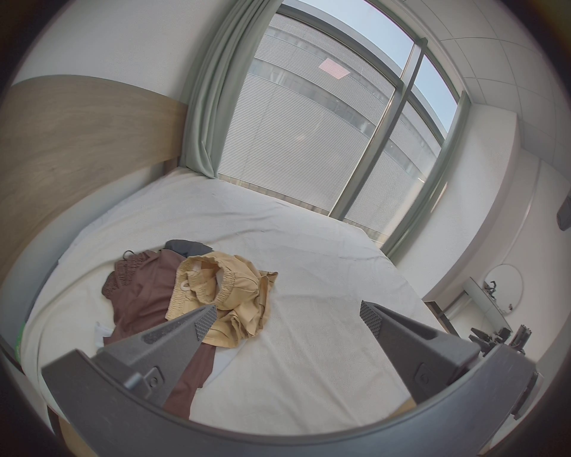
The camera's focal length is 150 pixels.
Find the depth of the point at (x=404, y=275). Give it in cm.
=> Approximately 171.2 cm.
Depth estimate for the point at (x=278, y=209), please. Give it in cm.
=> Looks like 113.2 cm.
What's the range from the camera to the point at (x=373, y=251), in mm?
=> That's 1268 mm.
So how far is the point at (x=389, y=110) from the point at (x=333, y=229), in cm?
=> Around 137.8 cm.
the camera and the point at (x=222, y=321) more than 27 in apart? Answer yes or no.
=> No
